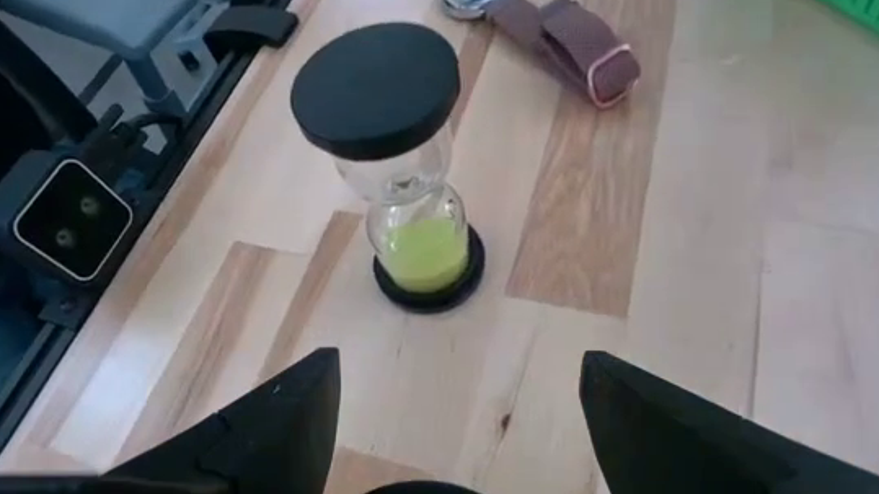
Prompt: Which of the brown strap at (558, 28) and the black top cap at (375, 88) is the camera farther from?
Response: The brown strap.

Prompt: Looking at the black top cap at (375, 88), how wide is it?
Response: 4.4cm.

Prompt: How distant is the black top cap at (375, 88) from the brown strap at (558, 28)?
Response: 14.8cm.

